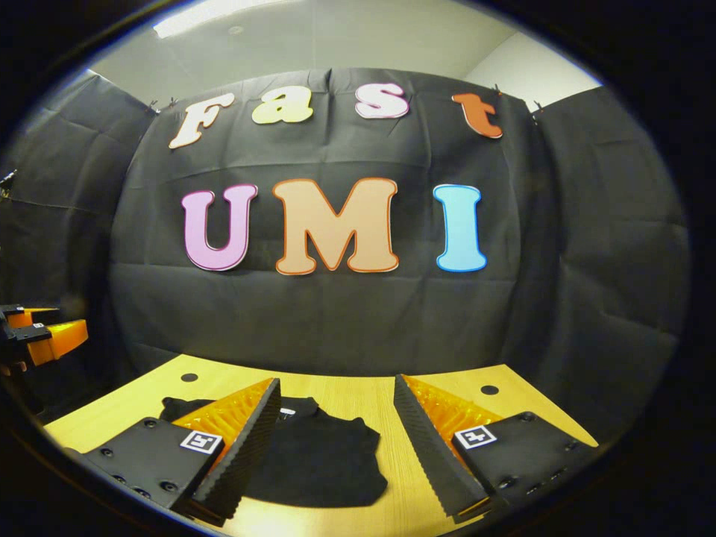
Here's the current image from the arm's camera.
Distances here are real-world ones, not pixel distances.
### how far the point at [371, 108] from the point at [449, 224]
55.1 centimetres

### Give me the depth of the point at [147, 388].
39.9 centimetres

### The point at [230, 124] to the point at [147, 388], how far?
104.2 centimetres

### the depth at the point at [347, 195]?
69.5 centimetres

